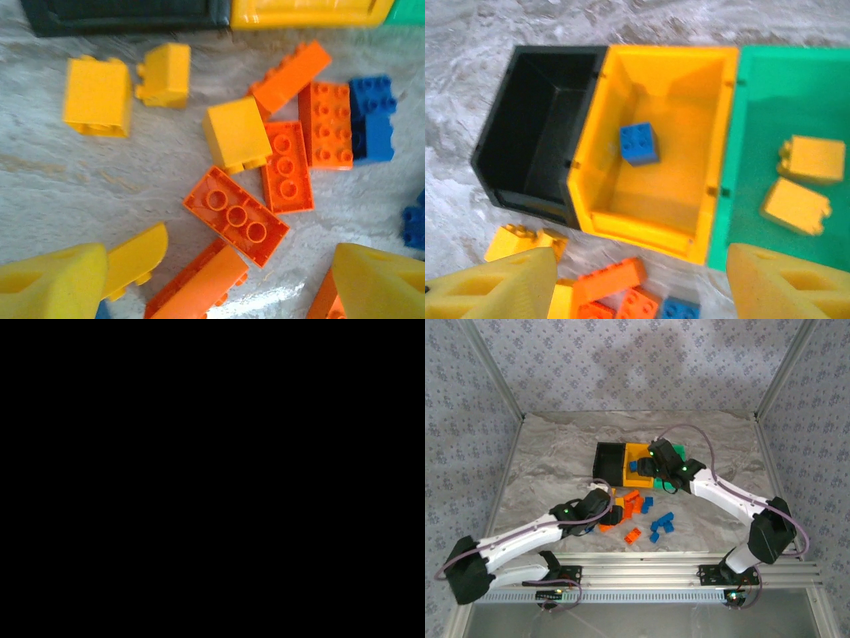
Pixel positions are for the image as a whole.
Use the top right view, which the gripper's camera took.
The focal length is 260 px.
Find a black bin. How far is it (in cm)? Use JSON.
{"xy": [525, 133], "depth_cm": 31.5}
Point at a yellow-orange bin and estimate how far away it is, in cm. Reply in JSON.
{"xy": [670, 180], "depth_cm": 27.5}
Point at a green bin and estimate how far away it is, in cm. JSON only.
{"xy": [770, 99], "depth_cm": 25.8}
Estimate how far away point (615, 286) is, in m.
0.233
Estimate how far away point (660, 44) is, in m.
0.332
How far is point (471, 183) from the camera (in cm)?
35.6
